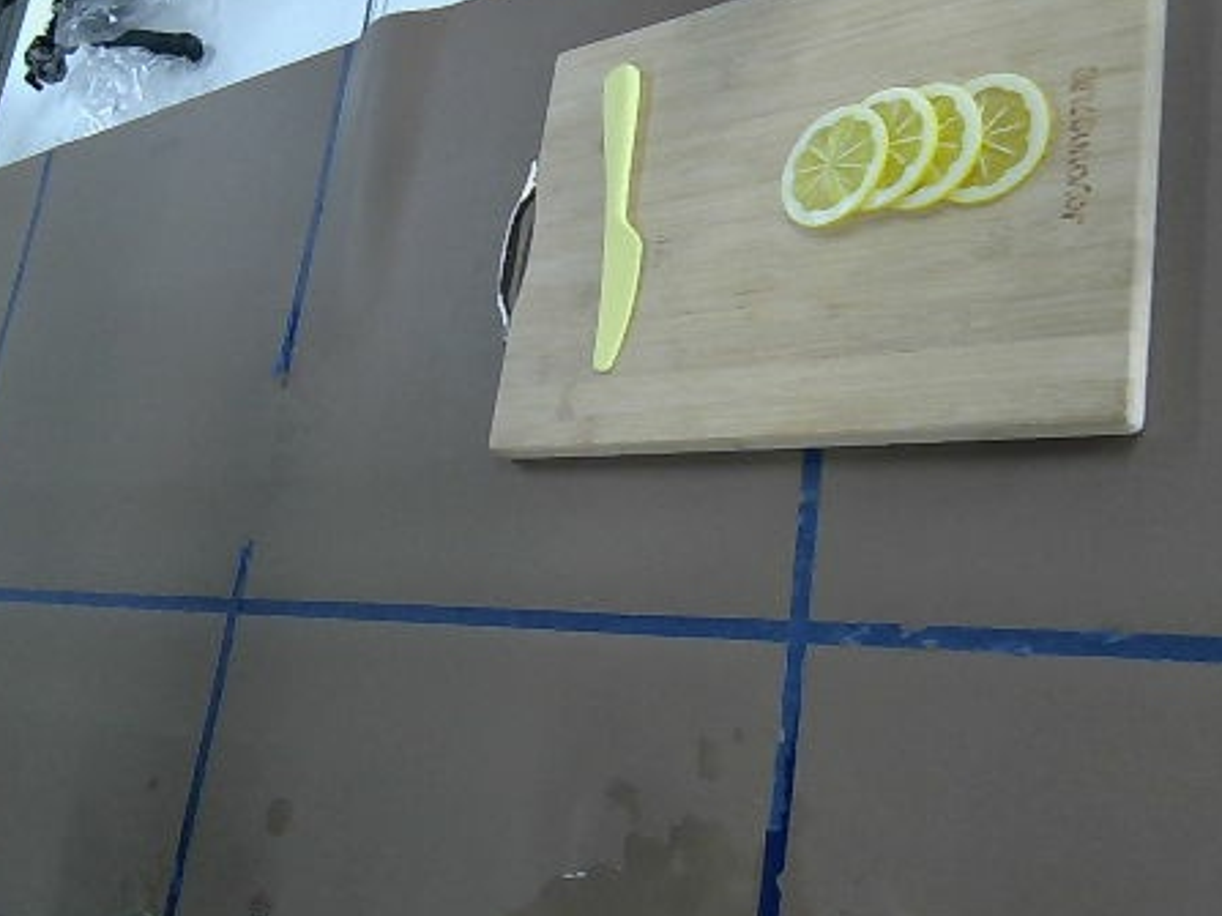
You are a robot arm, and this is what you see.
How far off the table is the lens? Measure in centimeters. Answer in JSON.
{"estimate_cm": 48.2}
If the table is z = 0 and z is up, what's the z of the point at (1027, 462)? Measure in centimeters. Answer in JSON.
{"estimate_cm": 0.0}
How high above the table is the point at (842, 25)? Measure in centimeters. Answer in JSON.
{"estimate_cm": 1.5}
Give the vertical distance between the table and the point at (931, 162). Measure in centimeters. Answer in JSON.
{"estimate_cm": 2.5}
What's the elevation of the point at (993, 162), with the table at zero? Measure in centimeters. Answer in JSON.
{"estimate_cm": 1.9}
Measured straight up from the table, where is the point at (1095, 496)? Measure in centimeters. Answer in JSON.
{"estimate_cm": 0.0}
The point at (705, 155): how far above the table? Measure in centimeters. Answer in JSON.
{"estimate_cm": 1.6}
